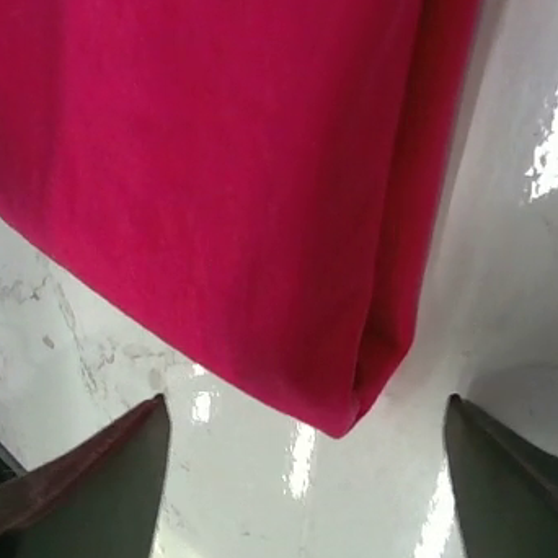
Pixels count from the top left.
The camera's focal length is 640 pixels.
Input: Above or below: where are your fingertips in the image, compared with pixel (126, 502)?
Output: above
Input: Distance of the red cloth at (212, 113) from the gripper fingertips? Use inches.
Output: 2.8 inches
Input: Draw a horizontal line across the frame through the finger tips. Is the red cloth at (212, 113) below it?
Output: no
